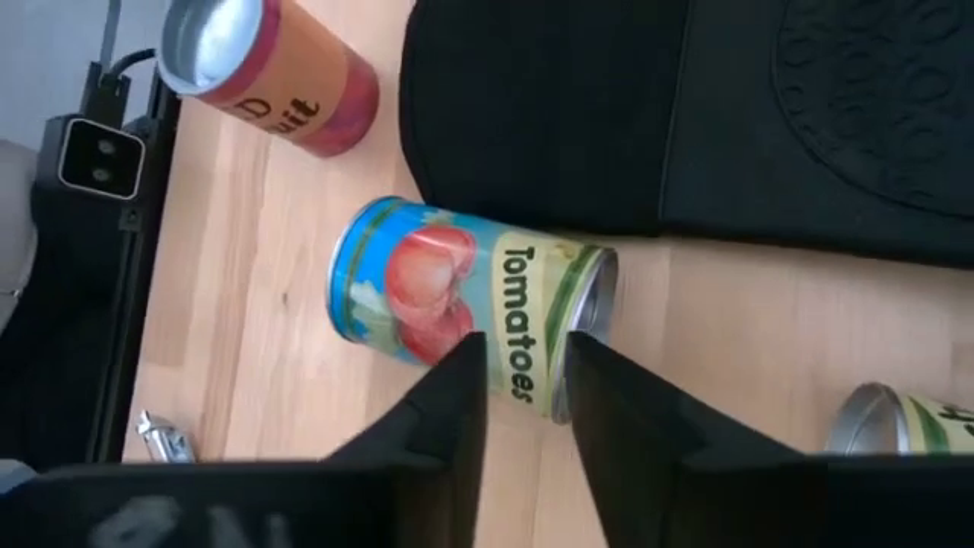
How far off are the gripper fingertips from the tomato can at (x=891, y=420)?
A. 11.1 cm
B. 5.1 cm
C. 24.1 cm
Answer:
A
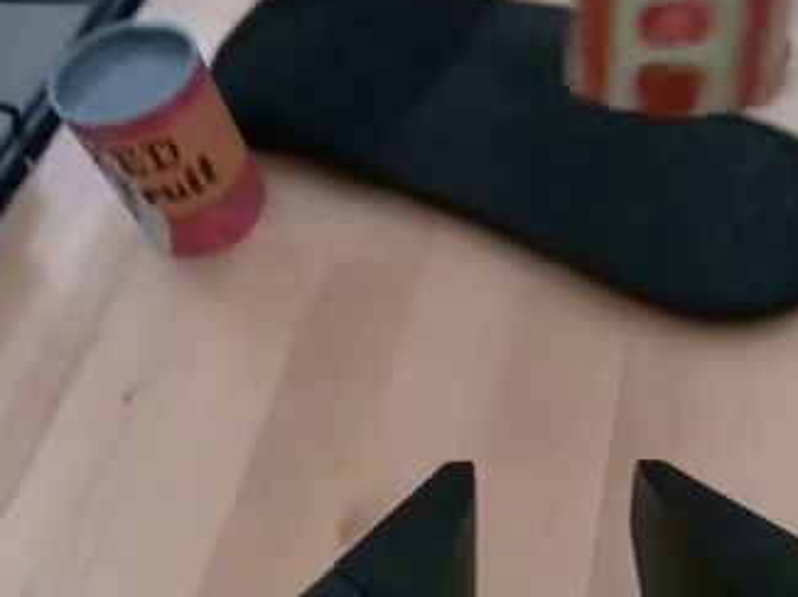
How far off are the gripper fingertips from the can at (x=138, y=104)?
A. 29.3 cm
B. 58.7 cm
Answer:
A
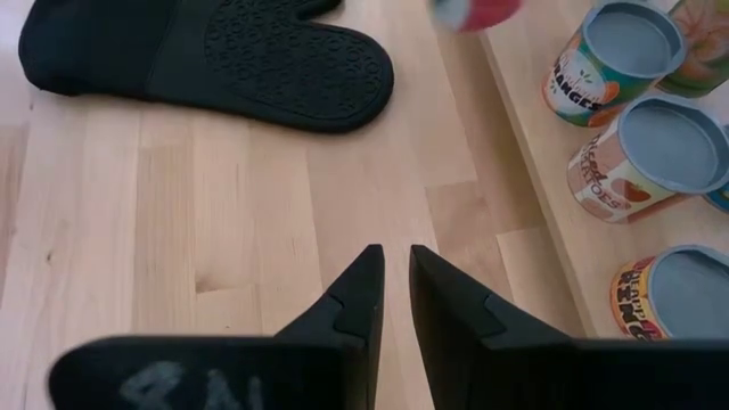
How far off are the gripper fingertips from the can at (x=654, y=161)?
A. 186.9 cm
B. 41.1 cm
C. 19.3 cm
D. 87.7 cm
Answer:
C
